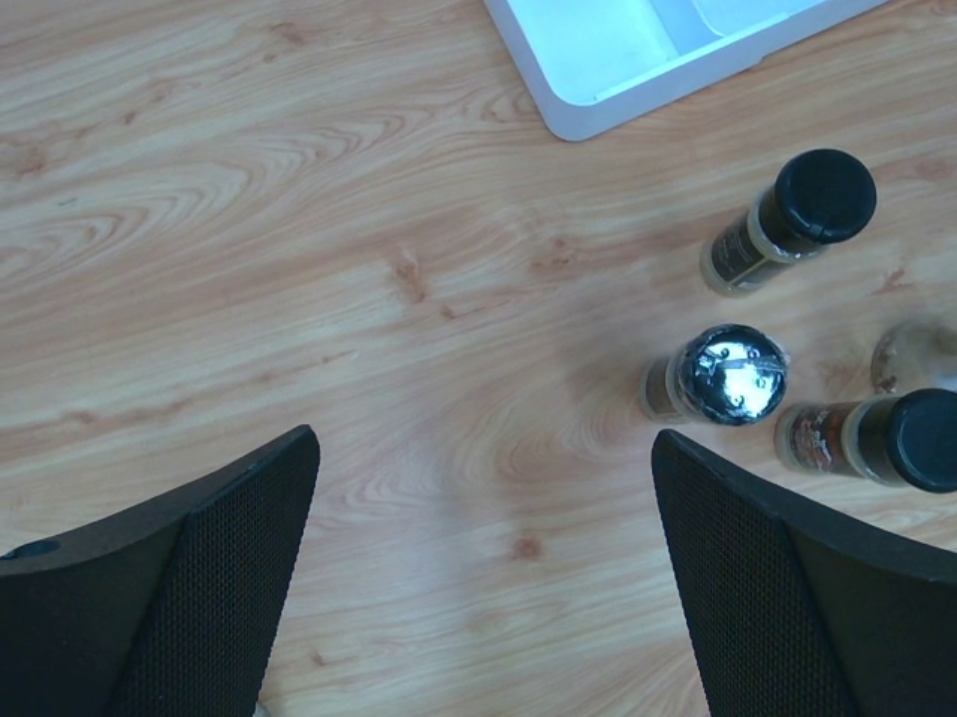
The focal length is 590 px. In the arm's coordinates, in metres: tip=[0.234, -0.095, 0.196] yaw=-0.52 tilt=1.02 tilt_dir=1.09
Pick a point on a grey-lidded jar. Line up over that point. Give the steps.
Grey-lidded jar: pixel (725, 380)
Where the gripper would land: (504, 451)
Gap right in the image ~ 0.089 m
Gap up in the image ~ 0.027 m
Image right, in the arm's axes = (cos(yaw), sin(yaw)) = (cos(-0.52), sin(-0.52)) = (0.868, -0.497)
Image up, in the arm's axes = (-sin(yaw), cos(yaw)) = (0.497, 0.868)
Move = gap right * image right + gap up * image up = 0.089 * (0.868, -0.497) + 0.027 * (0.497, 0.868) = (0.091, -0.021) m
Goal = tip + move = (0.234, -0.095) + (0.091, -0.021) = (0.325, -0.116) m
Distance to move = sqrt(0.091**2 + (-0.021)**2) = 0.093 m
Lined up before the move (within 0.02 m)? 0.093 >= 0.02, so no
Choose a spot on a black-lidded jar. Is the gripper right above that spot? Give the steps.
Black-lidded jar: pixel (818, 205)
Where the gripper would land: (504, 451)
Gap right in the image ~ 0.131 m
Gap up in the image ~ 0.099 m
Image right, in the arm's axes = (cos(yaw), sin(yaw)) = (cos(-0.52), sin(-0.52)) = (0.868, -0.497)
Image up, in the arm's axes = (-sin(yaw), cos(yaw)) = (0.497, 0.868)
Move = gap right * image right + gap up * image up = 0.131 * (0.868, -0.497) + 0.099 * (0.497, 0.868) = (0.163, 0.021) m
Goal = tip + move = (0.234, -0.095) + (0.163, 0.021) = (0.397, -0.074) m
Distance to move = sqrt(0.163**2 + 0.021**2) = 0.164 m
Lined up (within 0.02 m)? 0.164 >= 0.02, so no
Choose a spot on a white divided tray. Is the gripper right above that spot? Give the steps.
White divided tray: pixel (600, 63)
Where the gripper would land: (504, 451)
Gap right in the image ~ 0.058 m
Gap up in the image ~ 0.236 m
Image right, in the arm's axes = (cos(yaw), sin(yaw)) = (cos(-0.52), sin(-0.52)) = (0.868, -0.497)
Image up, in the arm's axes = (-sin(yaw), cos(yaw)) = (0.497, 0.868)
Move = gap right * image right + gap up * image up = 0.058 * (0.868, -0.497) + 0.236 * (0.497, 0.868) = (0.168, 0.176) m
Goal = tip + move = (0.234, -0.095) + (0.168, 0.176) = (0.402, 0.081) m
Distance to move = sqrt(0.168**2 + 0.176**2) = 0.243 m
Lined up (within 0.02 m)? 0.243 >= 0.02, so no
